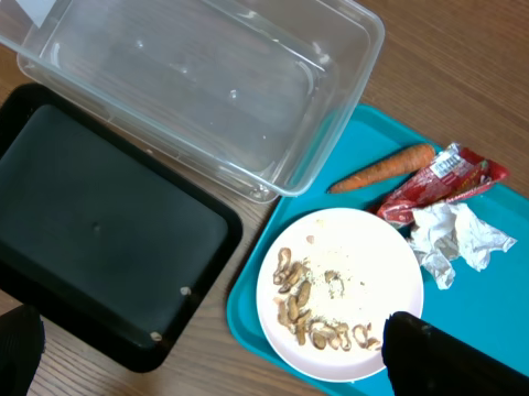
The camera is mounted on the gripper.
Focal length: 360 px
Prompt: If arms enter from the left and right edges of the photo and the nearer arm always does the grasp, should the left arm take the shallow black rectangular tray at x=61, y=213?
Response: yes

Prompt: Treated as a south-up map, would the white tissue lie to the south of the red wrapper?
Response: no

Prompt: Of the gripper's left or right sides in the wrist camera view, which one lacks the white tissue?
Response: left

Prompt: Rotating the picture 90 degrees counterclockwise, which would sit farther right, the red wrapper or the white tissue?
Response: the white tissue

Prompt: Suppose the white tissue gets flicked horizontally so it crosses the whole picture before leaving. Does it go left or right?
Response: left

Prompt: To find the shallow black rectangular tray at x=61, y=213 in a copy of this photo flipped top-to-bottom, should you look on the left or right?
Response: left

